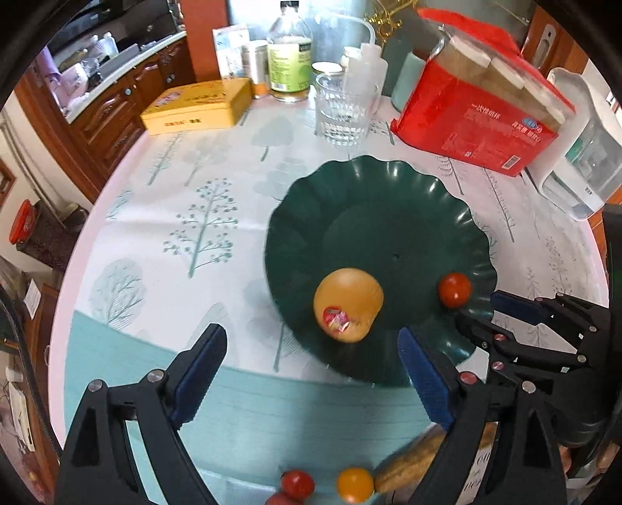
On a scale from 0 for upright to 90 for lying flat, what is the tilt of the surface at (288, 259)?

Approx. 62°.

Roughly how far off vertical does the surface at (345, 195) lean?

Approx. 69°.

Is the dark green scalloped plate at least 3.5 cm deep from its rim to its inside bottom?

No.

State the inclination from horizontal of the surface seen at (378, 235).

Approx. 1°.

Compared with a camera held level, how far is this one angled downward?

Approx. 64°.

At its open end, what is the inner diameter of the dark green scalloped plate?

Approx. 22.3 cm.

